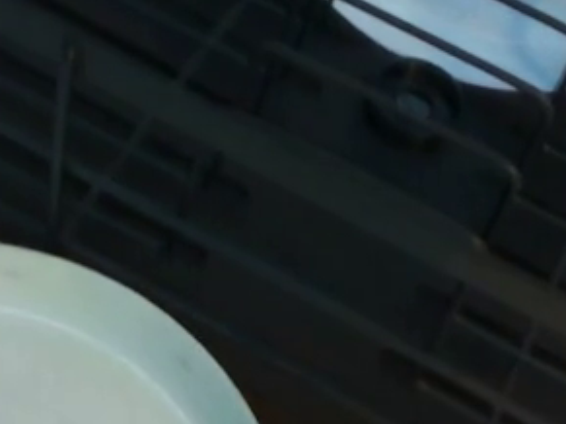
| the surface at (137, 176) distance from lens | 16.9 in |
| more distant: the surface at (329, 84) or the surface at (358, 349) | the surface at (329, 84) |
| camera depth of the surface at (380, 372) | 15.9 in |
| the surface at (382, 306) depth from viewpoint | 16.6 in |
| the surface at (279, 177) depth (from camera) | 11.7 in |
